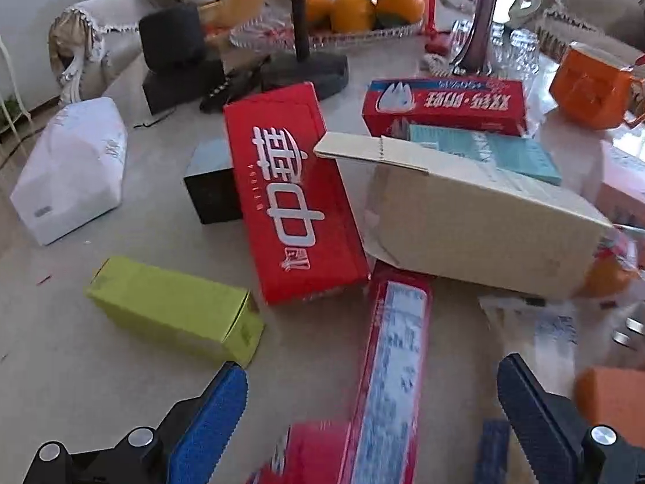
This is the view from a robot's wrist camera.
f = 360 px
<question>To give the vase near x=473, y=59 more sideways clearance from the white tissue pack, which way should the vase be slid in the image, left or right?</question>
<answer>Right.</answer>
<question>If each object's y is its pixel distance from the top edge of the image, which is farther from zero, the vase or the white tissue pack?</question>
<answer>The white tissue pack.</answer>
<question>Is it untrue that the vase is not left of the white tissue pack?</question>
<answer>No.</answer>
